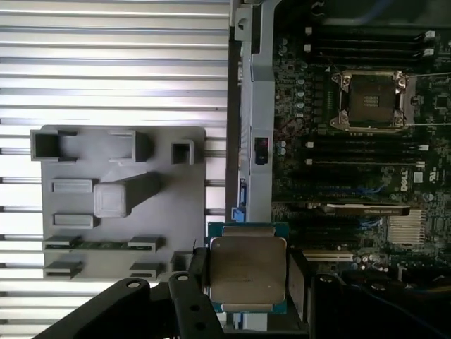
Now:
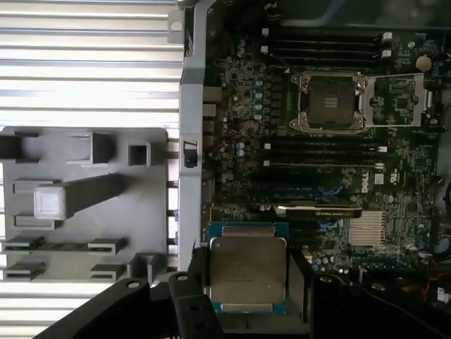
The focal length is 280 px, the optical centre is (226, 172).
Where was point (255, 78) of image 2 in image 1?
[296, 76]
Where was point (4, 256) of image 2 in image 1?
[42, 254]
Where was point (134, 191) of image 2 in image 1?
[172, 189]
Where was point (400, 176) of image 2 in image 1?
[439, 174]
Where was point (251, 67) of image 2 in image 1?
[293, 66]
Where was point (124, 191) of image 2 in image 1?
[162, 190]
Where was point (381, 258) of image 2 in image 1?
[420, 256]
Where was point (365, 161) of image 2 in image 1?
[404, 159]
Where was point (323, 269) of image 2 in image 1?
[362, 267]
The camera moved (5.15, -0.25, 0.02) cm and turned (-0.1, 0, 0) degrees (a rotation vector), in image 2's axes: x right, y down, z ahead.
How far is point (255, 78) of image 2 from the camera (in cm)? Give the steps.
Same point in image 1: (296, 76)
Lens distortion: small
With the camera's turn undone = (296, 76) rotated by (0.1, 0, 0) degrees = (296, 75)
Disparity in x = 296 − 255 = 41 px
Pixels from centre = 296 − 226 = 70 px
Depth = (focal length × move right − pixels from centre × move ahead) ÷ disparity = (280 × 5.15 − 70 × 0.02) ÷ 41 = (1442 − 1.4) ÷ 41 = 1440.6 ÷ 41 = 35.1 cm
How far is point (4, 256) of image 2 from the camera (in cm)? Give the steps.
Same point in image 1: (42, 254)
Lens distortion: small
With the camera's turn undone = (42, 254) rotated by (0.1, 0, 0) degrees = (42, 253)
Disparity in x = 42 − 4 = 38 px
Pixels from centre = 42 − 226 = -184 px
Depth = (focal length × move right − pixels from centre × move ahead) ÷ disparity = (280 × 5.15 − (-184) × 0.02) ÷ 38 = (1442 − (-3.68)) ÷ 38 = 1445.68 ÷ 38 = 38.0 cm
